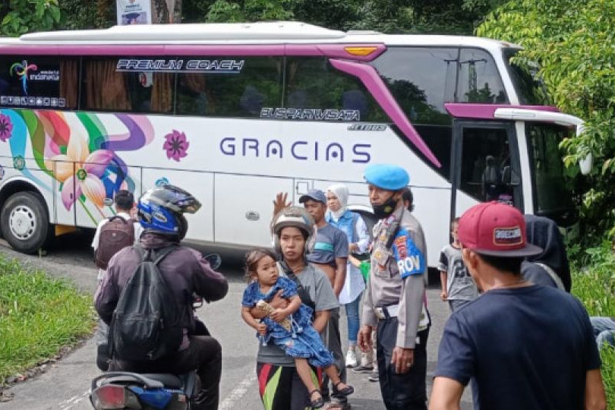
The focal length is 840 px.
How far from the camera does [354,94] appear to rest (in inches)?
429

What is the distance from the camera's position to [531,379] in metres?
2.85

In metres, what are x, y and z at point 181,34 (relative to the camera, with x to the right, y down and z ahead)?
(-1.78, -2.42, 11.79)

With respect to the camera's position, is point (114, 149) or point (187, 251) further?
point (114, 149)

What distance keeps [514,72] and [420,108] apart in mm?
1210

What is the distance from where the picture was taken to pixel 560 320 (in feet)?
9.49

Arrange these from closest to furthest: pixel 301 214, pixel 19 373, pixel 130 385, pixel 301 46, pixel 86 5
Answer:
pixel 130 385, pixel 301 214, pixel 19 373, pixel 301 46, pixel 86 5

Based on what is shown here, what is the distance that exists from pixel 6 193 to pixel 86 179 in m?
1.65

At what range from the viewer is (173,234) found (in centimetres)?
462

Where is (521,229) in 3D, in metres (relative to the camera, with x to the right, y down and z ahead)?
(0.77, 0.09, 3.05)

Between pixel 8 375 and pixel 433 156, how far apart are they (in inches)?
225

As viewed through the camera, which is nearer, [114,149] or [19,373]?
[19,373]

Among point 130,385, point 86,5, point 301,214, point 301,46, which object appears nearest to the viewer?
point 130,385

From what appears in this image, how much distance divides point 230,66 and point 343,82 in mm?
1655

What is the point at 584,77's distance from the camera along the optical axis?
9990 mm

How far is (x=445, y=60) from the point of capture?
1051 cm

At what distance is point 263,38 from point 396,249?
23.1 ft

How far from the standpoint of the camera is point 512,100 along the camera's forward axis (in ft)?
33.4

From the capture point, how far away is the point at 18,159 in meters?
12.7

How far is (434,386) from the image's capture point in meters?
2.88

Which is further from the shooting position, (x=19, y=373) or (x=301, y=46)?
(x=301, y=46)

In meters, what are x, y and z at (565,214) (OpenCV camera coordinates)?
(3.32, 0.12, 10.93)

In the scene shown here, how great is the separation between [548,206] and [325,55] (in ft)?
11.3
